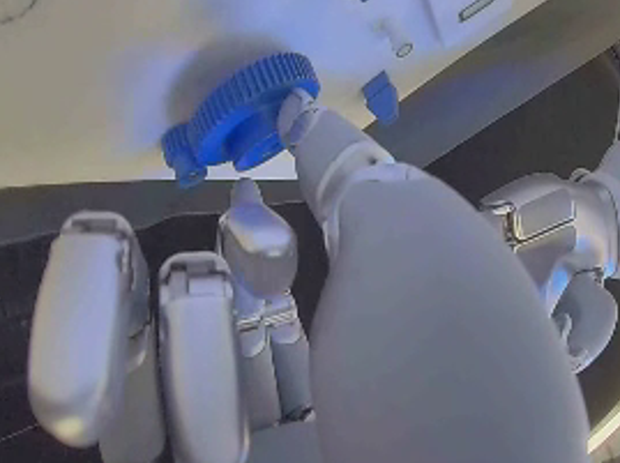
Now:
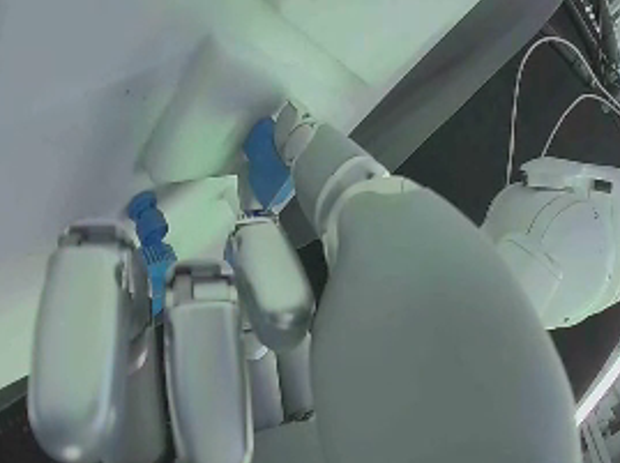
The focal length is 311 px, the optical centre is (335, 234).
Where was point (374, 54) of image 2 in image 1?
out of view
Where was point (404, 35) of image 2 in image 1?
out of view
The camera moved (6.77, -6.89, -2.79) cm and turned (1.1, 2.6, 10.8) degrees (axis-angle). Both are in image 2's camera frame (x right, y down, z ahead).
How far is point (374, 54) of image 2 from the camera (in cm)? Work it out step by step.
In image 1: out of view, so can't triangulate
Depth ~ 14.6 cm
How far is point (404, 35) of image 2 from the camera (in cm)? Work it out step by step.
In image 1: out of view, so can't triangulate
Depth ~ 15.1 cm
